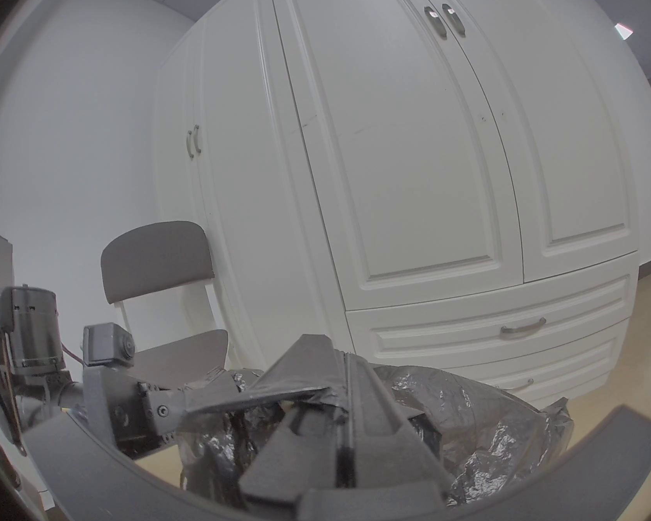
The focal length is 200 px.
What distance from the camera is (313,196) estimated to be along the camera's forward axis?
436mm

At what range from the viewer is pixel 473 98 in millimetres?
258

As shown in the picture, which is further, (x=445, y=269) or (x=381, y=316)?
(x=381, y=316)

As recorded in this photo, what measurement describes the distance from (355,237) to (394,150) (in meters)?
0.193

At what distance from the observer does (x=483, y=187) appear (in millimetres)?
297

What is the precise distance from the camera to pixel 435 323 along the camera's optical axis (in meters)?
0.388

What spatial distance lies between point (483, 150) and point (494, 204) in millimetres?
105

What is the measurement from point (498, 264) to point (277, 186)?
516 millimetres

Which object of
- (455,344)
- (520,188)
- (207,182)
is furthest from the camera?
(207,182)

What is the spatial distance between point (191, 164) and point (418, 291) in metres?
0.792

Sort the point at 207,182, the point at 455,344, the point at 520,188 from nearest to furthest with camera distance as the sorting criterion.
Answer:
the point at 520,188 < the point at 455,344 < the point at 207,182

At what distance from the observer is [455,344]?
1.239 feet

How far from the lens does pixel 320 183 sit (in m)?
0.423

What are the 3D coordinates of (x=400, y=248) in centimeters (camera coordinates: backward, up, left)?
(-38.8, 2.3, -15.0)

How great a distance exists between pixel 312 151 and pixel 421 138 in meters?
0.232

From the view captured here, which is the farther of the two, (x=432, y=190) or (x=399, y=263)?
(x=399, y=263)

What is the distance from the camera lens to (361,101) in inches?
13.59

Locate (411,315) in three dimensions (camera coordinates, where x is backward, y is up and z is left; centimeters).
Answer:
(-40.5, -12.0, -18.6)

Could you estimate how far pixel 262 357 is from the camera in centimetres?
64.0

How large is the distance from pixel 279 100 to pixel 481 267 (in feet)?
1.956

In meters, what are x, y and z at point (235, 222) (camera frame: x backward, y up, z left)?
(-0.546, 0.106, 0.258)

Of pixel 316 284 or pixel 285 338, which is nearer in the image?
pixel 316 284

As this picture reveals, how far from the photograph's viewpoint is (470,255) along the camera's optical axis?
1.095 ft
